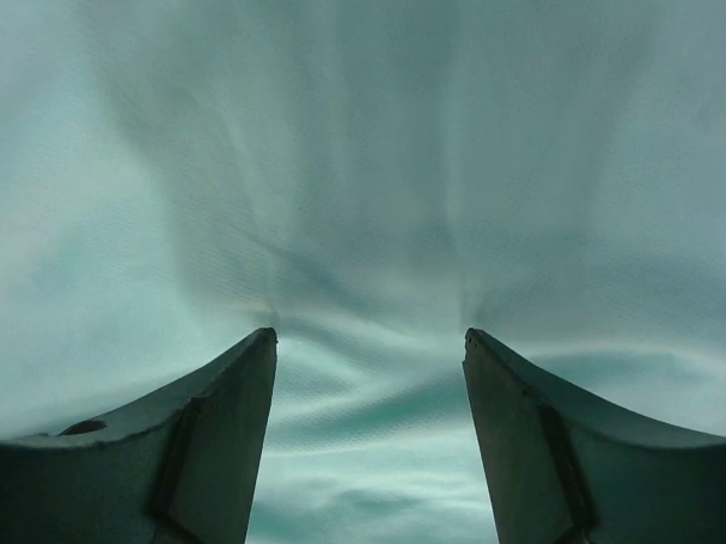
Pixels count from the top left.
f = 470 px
Which of the point at (388, 396) and the point at (366, 117) is the camera farther from? Tell me briefly.

The point at (388, 396) is further away.

Which is nearer to the camera, would you say: the point at (352, 83) or the point at (262, 499)? Tell me briefly.

The point at (352, 83), by the look of it.

Depth to the point at (315, 17), please. Give it in cm. Tell me briefly.

Roughly 10.7 centimetres.

Tell me if the point at (305, 99) is nearer to the camera than 30 centimetres.

yes

From this vantage point, how far off is the point at (13, 334), in cm? Tell me briefly.

Approximately 18.0 centimetres.

